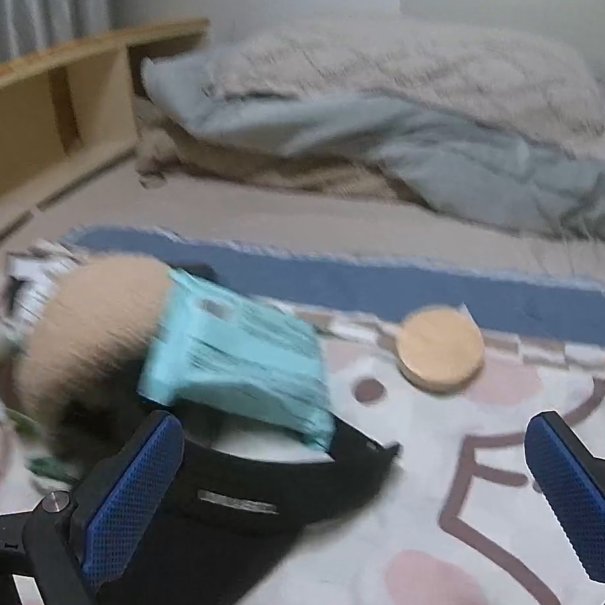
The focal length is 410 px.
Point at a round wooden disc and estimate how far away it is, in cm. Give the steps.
Location: (438, 339)
Endpoints: (396, 350), (483, 350)
Span in pixels = 483 - 396 = 87 px
Physical span ~ 6.7 cm
Depth = focal length * physical span / span in pixels = 410 * 6.7 / 87 = 31.6 cm
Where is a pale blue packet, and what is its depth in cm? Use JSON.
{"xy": [226, 351], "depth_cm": 25.0}
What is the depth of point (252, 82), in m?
0.592
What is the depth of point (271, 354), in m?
0.275
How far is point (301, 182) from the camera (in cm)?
62.3
